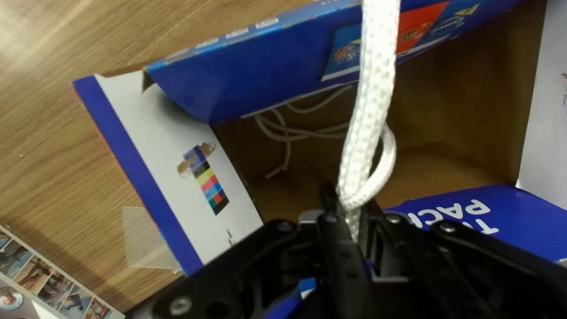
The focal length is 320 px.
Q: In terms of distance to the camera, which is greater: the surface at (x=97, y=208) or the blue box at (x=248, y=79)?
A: surface at (x=97, y=208)
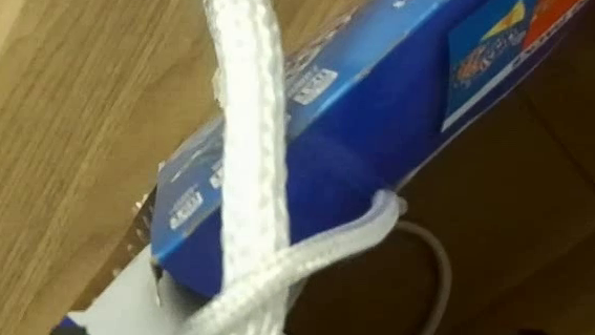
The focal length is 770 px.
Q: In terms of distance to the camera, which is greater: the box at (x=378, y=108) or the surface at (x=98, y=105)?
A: surface at (x=98, y=105)
